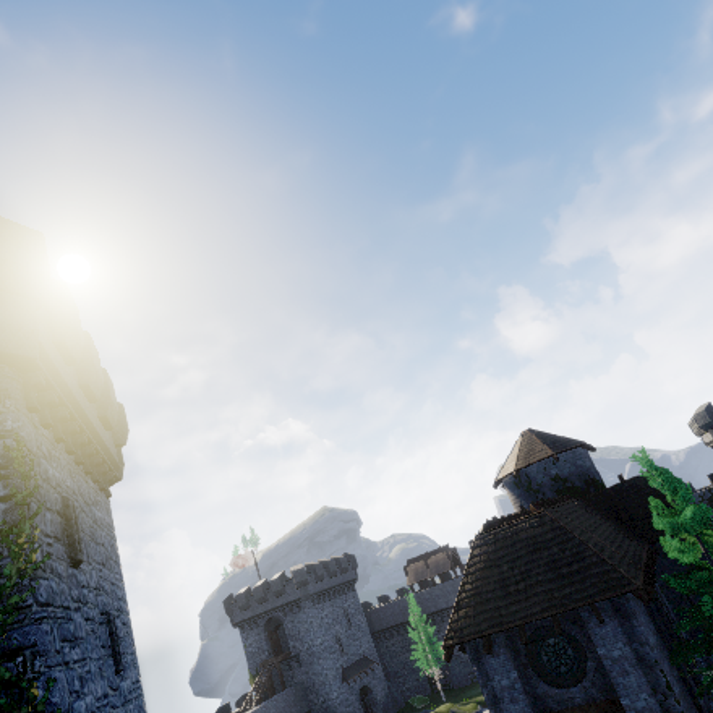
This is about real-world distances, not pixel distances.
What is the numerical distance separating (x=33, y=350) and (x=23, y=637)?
557 centimetres

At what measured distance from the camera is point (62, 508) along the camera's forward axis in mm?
11996

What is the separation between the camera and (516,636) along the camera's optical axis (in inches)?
696

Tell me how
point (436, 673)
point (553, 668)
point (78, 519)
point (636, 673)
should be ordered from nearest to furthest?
point (78, 519)
point (636, 673)
point (553, 668)
point (436, 673)

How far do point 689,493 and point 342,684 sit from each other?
4442 cm

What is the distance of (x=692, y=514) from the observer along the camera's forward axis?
1753 cm

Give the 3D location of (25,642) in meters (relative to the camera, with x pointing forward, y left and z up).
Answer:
(8.63, 5.62, -4.89)

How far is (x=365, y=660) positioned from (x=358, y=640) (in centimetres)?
203

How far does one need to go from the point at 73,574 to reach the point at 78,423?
14.3 feet

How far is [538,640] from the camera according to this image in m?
17.4

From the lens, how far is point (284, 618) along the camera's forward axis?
173 ft

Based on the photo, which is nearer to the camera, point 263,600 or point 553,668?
point 553,668

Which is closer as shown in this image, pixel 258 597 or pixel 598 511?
pixel 598 511

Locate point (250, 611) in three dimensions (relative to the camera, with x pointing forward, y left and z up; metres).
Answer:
(54.46, 11.36, -27.63)

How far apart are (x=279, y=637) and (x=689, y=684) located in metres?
46.8

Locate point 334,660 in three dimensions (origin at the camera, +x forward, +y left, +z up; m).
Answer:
(50.80, 2.16, -30.88)

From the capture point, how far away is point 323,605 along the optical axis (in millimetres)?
53629

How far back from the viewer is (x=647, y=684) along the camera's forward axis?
50.2ft

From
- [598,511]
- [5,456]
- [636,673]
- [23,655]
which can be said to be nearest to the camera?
[23,655]

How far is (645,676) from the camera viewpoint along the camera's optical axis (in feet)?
50.9

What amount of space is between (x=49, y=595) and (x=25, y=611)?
0.74 m

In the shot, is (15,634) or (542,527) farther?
(542,527)

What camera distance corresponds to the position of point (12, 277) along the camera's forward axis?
11155 mm
